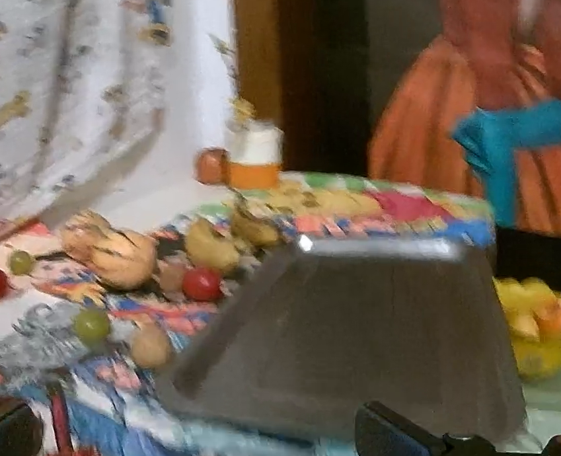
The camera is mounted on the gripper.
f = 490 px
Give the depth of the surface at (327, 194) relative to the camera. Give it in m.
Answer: Around 0.717 metres.
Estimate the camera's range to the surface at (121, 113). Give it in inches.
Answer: I'd estimate 24.4 inches.
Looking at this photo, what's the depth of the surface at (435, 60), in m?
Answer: The depth is 0.875 metres.
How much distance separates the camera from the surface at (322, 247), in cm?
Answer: 49.1 centimetres from the camera.
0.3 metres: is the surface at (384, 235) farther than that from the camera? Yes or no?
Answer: Yes
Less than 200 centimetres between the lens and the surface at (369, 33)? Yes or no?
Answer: Yes
